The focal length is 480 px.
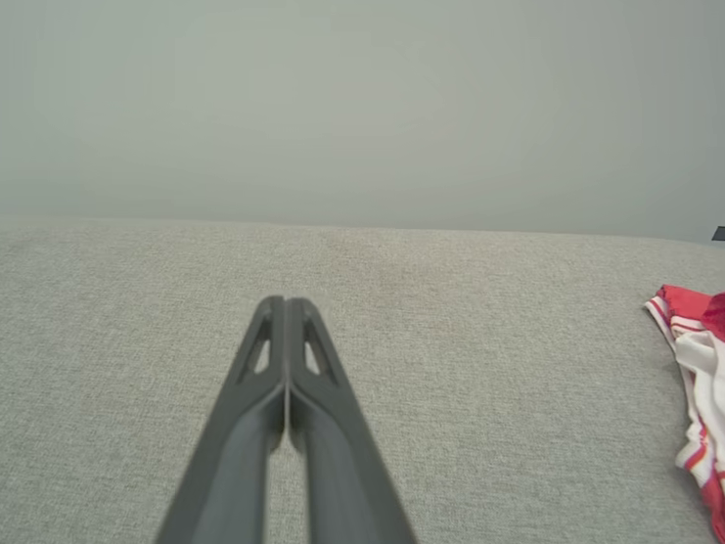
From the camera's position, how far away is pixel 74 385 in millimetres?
246

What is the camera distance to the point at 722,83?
558mm

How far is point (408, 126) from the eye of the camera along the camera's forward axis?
0.587 m

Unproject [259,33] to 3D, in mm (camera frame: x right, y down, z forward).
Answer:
(-115, -271, 530)

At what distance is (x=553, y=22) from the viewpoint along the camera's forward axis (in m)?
0.526

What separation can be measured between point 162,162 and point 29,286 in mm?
347

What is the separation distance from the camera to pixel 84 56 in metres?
0.546

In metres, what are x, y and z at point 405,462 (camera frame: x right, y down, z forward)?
(0.020, 0.091, 0.238)

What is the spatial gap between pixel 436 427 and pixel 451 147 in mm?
416

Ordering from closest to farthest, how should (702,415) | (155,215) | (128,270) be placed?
1. (702,415)
2. (128,270)
3. (155,215)

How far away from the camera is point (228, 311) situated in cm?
30.9

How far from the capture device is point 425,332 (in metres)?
0.317

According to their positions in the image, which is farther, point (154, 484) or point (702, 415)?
point (702, 415)

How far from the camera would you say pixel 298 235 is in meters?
0.418

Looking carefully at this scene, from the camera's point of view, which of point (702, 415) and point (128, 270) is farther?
point (128, 270)

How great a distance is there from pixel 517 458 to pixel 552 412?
0.040 m

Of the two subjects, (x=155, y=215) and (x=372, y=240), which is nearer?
(x=372, y=240)

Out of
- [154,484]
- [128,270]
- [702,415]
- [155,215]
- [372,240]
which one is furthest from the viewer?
[155,215]

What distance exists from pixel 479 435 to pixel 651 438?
0.086 m

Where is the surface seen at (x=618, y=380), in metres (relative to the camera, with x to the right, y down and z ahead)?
(0.142, 0.061, 0.301)

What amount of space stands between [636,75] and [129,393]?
580mm

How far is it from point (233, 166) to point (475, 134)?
0.301 meters

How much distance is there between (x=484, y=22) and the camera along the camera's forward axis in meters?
0.526
